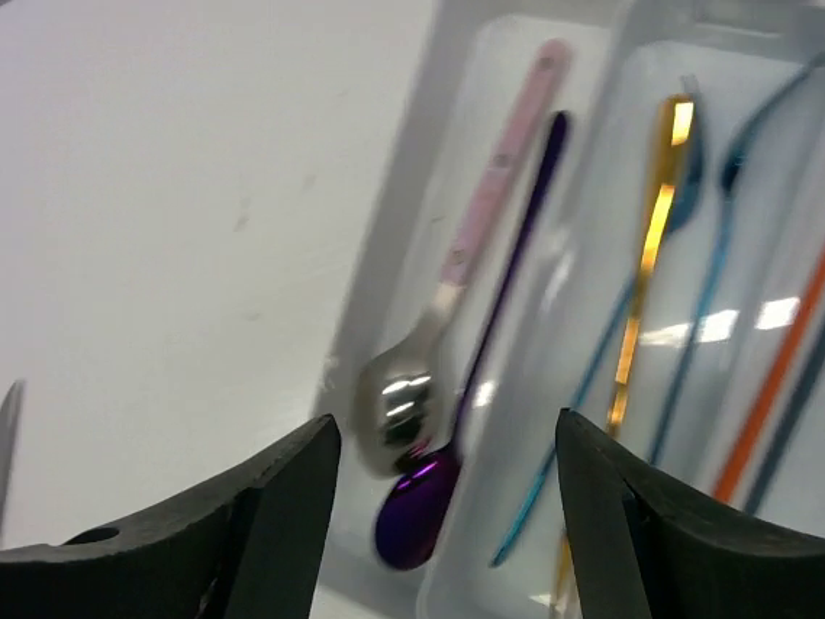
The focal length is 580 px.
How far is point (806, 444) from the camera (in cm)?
21.2
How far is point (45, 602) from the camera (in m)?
0.049
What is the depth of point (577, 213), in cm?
23.9
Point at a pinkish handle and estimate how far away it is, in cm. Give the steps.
Pixel: (553, 58)
Edges: (450, 283), (561, 41)
Apparent size = sqrt((561 - 450)^2 + (283 - 41)^2) = 266 px
Physical size ≈ 11.2 cm
Distance from the camera = focal length * physical size / apparent size = 580 * 11.2 / 266 = 24.4 cm
